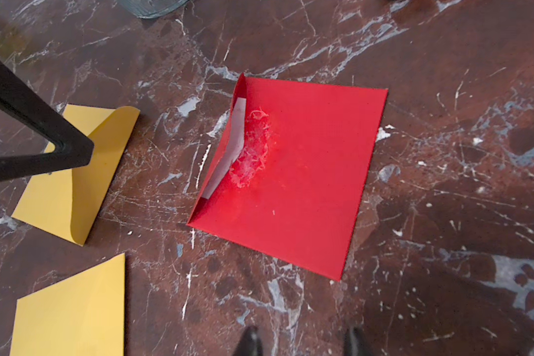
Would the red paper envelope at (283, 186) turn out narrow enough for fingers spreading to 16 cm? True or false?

true

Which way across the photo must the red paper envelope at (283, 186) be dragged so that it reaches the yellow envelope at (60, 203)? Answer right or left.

left

